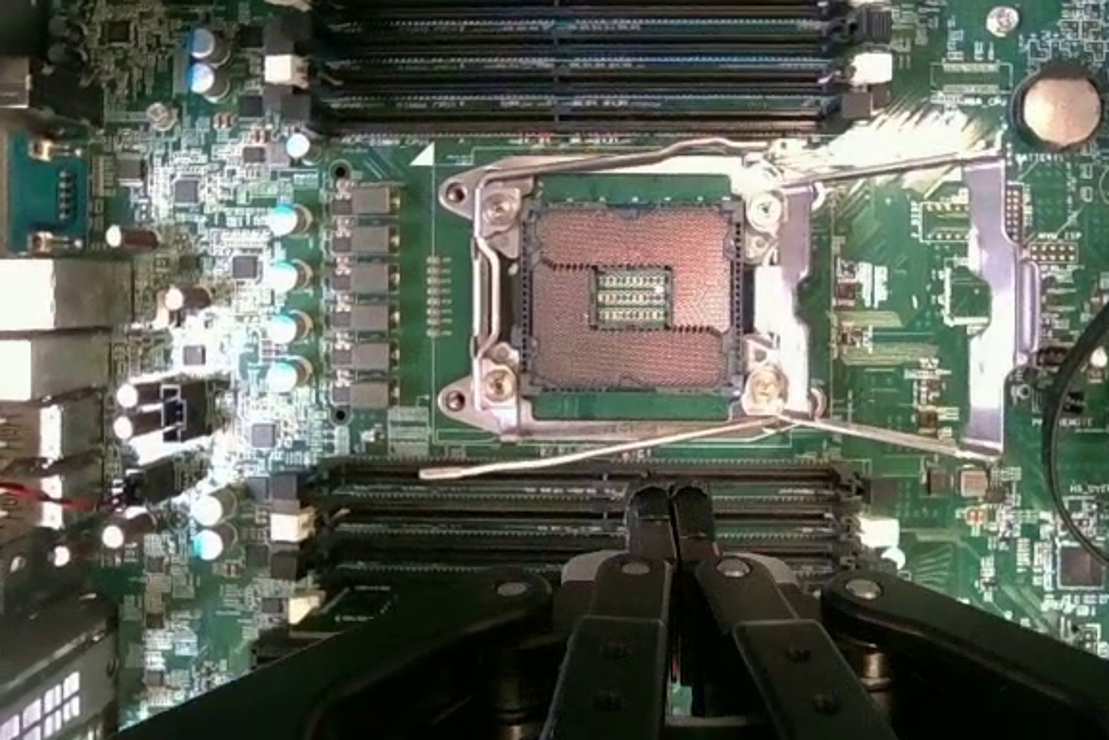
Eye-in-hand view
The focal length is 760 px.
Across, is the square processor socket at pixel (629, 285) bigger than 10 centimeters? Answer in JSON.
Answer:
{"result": false}
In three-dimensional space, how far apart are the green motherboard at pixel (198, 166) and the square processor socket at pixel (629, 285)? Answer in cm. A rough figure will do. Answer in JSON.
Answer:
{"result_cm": 12}
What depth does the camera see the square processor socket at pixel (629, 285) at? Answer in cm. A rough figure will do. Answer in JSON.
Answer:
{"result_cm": 20}
